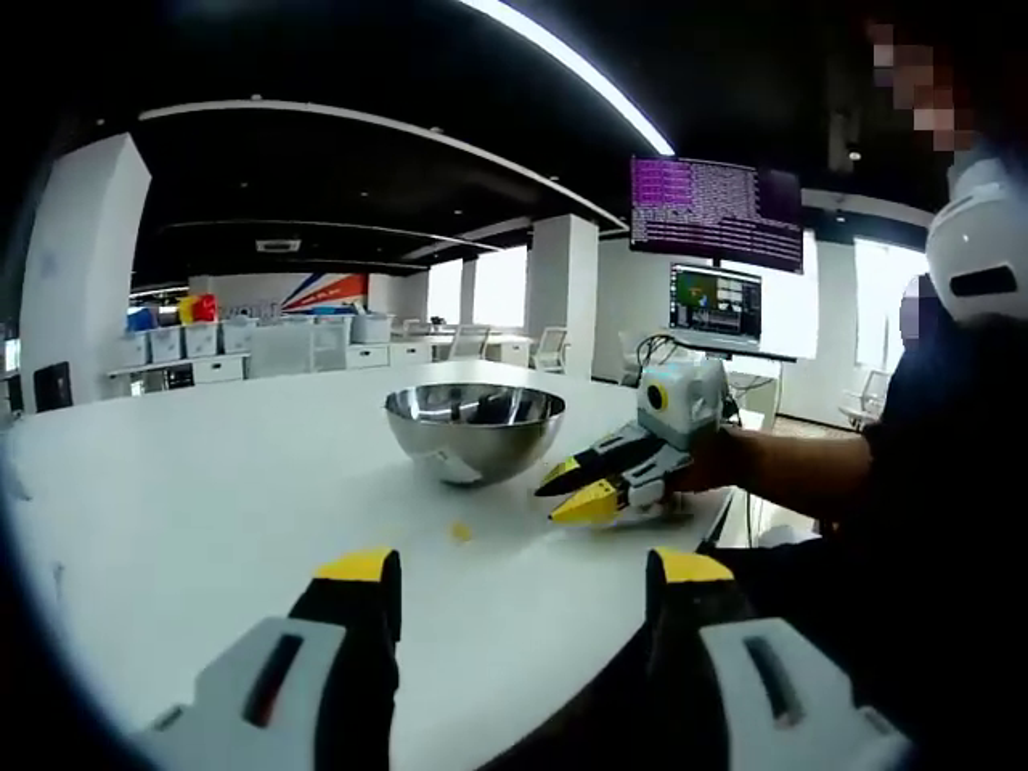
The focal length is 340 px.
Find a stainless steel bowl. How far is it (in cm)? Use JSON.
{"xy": [476, 431], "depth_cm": 28.1}
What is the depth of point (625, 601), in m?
0.193
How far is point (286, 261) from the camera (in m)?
5.261
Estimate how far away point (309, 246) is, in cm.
522.1
